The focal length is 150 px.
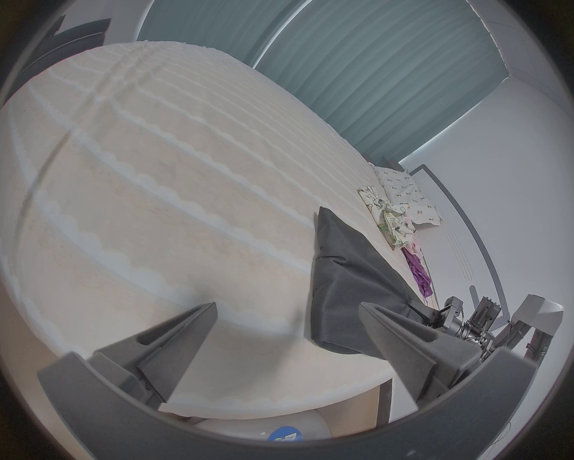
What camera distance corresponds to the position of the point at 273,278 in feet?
0.51

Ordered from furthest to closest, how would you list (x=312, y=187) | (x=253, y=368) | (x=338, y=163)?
(x=338, y=163)
(x=312, y=187)
(x=253, y=368)

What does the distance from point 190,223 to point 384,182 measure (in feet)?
4.47

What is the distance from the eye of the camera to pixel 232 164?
199 mm

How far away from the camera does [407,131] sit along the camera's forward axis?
1.19 m

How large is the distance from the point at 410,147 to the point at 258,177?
79.43 inches

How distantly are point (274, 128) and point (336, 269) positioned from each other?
0.36m

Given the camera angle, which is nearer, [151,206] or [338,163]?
[151,206]

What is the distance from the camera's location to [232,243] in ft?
0.48

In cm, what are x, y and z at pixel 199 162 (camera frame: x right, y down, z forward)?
(-10.5, -8.2, 16.6)

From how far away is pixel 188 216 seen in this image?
130 millimetres

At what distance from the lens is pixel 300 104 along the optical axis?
0.84 m

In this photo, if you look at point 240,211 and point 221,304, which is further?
point 240,211

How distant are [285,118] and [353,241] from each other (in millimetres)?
462

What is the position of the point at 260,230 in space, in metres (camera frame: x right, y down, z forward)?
(-0.029, 0.000, 0.176)

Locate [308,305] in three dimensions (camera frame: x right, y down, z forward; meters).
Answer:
(0.026, 0.085, 0.164)

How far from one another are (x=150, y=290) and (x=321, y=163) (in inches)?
17.75

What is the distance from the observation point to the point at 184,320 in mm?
64

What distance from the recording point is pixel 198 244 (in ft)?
0.41

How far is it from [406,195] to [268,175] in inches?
47.06

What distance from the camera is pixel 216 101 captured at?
257 millimetres

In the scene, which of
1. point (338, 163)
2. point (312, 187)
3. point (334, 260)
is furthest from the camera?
point (338, 163)

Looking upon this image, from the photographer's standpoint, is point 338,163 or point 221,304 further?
point 338,163
